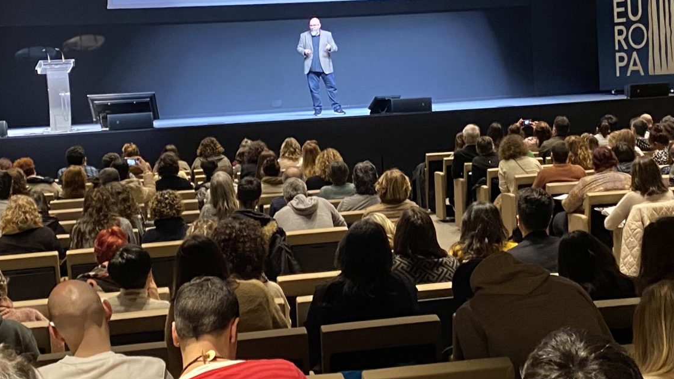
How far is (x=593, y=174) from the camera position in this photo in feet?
24.3

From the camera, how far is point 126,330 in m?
4.38

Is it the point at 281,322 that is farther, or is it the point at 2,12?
the point at 2,12

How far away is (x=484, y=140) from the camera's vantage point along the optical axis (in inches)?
394

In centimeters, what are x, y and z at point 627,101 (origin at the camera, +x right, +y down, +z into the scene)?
(347, -105, 1370)

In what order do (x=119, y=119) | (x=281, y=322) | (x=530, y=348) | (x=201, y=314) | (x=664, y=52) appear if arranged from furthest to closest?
(x=664, y=52), (x=119, y=119), (x=281, y=322), (x=530, y=348), (x=201, y=314)

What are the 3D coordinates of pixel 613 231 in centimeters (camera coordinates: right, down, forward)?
(153, 23, 635)

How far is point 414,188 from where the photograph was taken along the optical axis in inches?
460

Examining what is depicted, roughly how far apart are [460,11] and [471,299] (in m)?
14.0

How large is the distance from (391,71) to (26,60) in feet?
17.2

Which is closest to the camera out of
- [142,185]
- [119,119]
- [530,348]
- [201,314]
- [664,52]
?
[201,314]

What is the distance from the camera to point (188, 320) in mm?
2774

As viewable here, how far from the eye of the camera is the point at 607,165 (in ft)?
24.1

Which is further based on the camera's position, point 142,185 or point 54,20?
point 54,20

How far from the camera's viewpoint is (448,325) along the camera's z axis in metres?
4.62

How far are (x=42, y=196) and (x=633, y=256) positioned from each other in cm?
433

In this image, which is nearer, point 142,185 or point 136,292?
point 136,292

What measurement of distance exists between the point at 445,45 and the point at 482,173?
321 inches

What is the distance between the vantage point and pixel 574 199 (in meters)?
6.95

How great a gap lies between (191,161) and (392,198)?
672 cm

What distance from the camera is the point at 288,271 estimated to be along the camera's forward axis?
19.1 ft

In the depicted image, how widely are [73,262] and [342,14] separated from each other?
11.5 metres

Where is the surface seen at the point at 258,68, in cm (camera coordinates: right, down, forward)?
(-114, -177, 1686)
